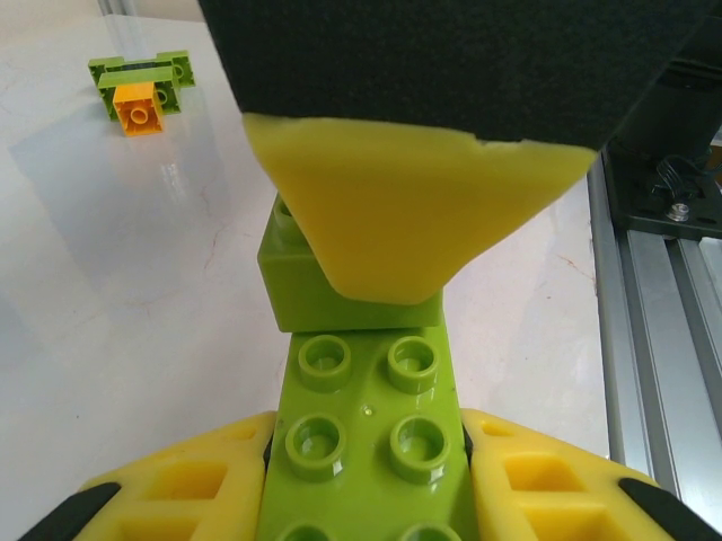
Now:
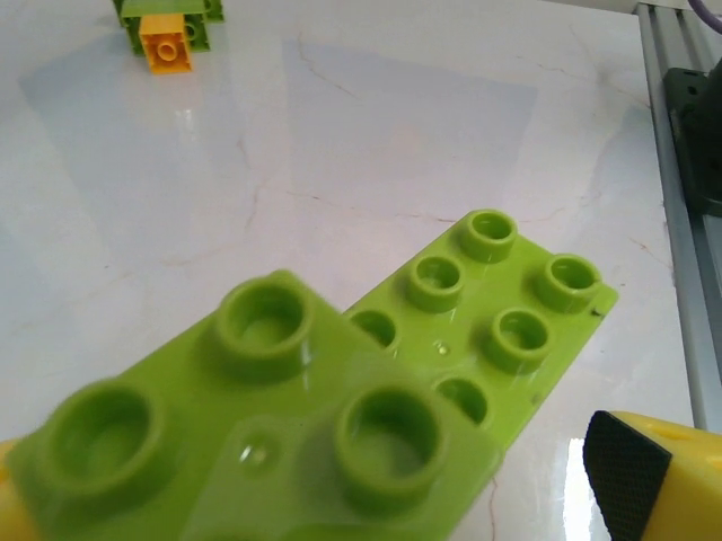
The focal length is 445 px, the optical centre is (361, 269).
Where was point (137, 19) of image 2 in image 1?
[112, 89]
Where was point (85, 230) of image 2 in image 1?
[58, 279]
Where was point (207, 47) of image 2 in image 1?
[177, 110]
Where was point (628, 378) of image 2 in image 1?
[549, 380]
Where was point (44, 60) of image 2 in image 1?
[29, 130]
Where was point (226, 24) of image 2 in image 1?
[196, 87]
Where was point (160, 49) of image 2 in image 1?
[133, 114]
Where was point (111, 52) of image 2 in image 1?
[90, 119]
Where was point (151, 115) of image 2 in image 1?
[124, 173]
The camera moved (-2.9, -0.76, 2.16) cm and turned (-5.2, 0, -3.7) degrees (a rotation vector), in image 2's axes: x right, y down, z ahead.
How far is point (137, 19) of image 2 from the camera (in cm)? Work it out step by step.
In image 1: (112, 89)
Lens distortion: small
Without the rotation = (112, 89) rotated by (5.2, 0, 3.7) degrees = (115, 23)
Disparity in x = 115 - 137 = -22 px
Pixels from centre = 115 - 361 = -246 px
Depth = (focal length · move right - pixels from centre · move ahead) / disparity = (445 · (-2.9) - (-246) · 2.16) / (-22) = (-1290.5 - (-531.36)) / (-22) = -759.14 / (-22) = 34.5 cm
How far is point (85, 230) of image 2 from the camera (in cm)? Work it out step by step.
In image 1: (58, 279)
Lens distortion: small
Without the rotation = (58, 279) rotated by (5.2, 0, 3.7) degrees = (58, 219)
Disparity in x = 58 - 85 = -27 px
Pixels from centre = 58 - 361 = -303 px
Depth = (focal length · move right - pixels from centre · move ahead) / disparity = (445 · (-2.9) - (-303) · 2.16) / (-27) = (-1290.5 - (-654.48)) / (-27) = -636.02 / (-27) = 23.6 cm
